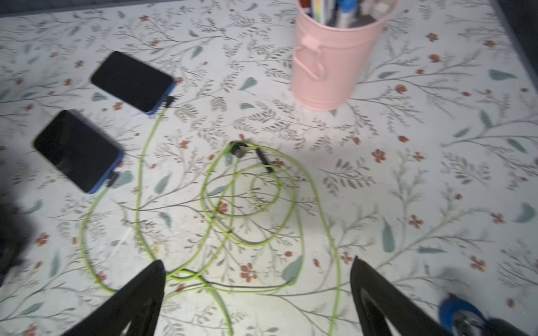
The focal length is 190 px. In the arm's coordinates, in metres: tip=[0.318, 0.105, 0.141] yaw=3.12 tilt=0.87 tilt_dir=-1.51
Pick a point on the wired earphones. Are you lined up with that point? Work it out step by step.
Wired earphones: pixel (256, 244)
Going straight down, the gripper lands at: (272, 260)
Gap right in the image ≈ -0.018 m
Gap up in the image ≈ 0.016 m
Image right, in the arm's axes = (cos(yaw), sin(yaw)) = (cos(3.12), sin(3.12)) = (-1.000, 0.022)
Image up, in the arm's axes = (-sin(yaw), cos(yaw)) = (-0.022, -1.000)
Move = gap right × image right + gap up × image up = -0.018 × (-1.000, 0.022) + 0.016 × (-0.022, -1.000) = (0.018, -0.016) m
Target = tip + move = (0.318, 0.105) + (0.018, -0.016) = (0.336, 0.089) m
Length of the move = √(0.018² + (-0.016)²) = 0.024 m
Lined up (within 0.02 m)? 0.024 ≥ 0.02, so no
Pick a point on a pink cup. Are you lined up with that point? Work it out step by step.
Pink cup: pixel (328, 73)
Going straight down, the gripper lands at: (272, 260)
Gap right in the image ≈ 0.065 m
Gap up in the image ≈ 0.173 m
Image right, in the arm's axes = (cos(yaw), sin(yaw)) = (cos(3.12), sin(3.12)) = (-1.000, 0.022)
Image up, in the arm's axes = (-sin(yaw), cos(yaw)) = (-0.022, -1.000)
Move = gap right × image right + gap up × image up = 0.065 × (-1.000, 0.022) + 0.173 × (-0.022, -1.000) = (-0.069, -0.172) m
Target = tip + move = (0.318, 0.105) + (-0.069, -0.172) = (0.249, -0.067) m
Length of the move = √((-0.069)² + (-0.172)²) = 0.185 m
Lined up (within 0.02 m)? 0.185 ≥ 0.02, so no
